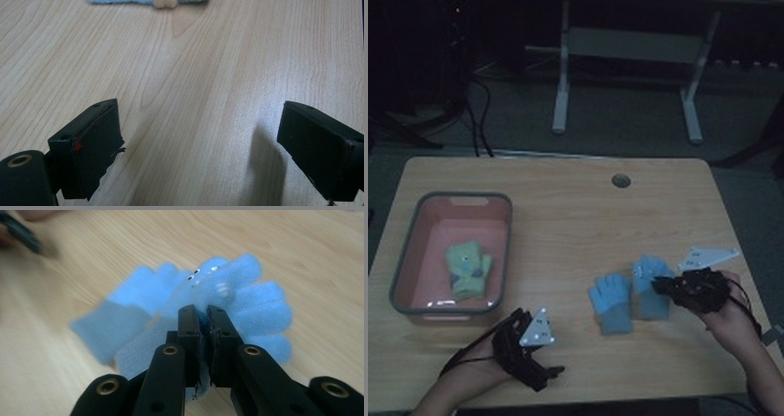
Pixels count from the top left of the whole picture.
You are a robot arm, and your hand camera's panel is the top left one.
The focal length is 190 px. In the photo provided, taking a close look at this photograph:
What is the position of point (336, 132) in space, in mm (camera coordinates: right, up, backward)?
(51, -10, -61)

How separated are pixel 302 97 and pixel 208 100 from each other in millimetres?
58

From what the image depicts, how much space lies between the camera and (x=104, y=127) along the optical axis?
7.6 centimetres

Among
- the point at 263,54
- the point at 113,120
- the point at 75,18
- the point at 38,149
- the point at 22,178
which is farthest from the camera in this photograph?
the point at 75,18

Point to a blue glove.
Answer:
(120, 1)

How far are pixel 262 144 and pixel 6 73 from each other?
0.175m

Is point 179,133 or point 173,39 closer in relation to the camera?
point 179,133

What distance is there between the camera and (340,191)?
0.063 meters

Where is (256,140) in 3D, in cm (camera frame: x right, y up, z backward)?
(4.2, -2.1, -10.5)

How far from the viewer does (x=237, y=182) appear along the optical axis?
0.096 metres

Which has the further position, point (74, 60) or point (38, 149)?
point (74, 60)

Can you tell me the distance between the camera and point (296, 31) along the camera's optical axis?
0.136m

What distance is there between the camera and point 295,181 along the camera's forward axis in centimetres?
9.6

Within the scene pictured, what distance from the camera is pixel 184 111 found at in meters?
0.113

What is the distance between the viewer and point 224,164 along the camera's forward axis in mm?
100

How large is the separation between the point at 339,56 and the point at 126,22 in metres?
0.155

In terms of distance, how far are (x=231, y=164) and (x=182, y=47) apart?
0.084 metres

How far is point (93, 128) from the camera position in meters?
0.068
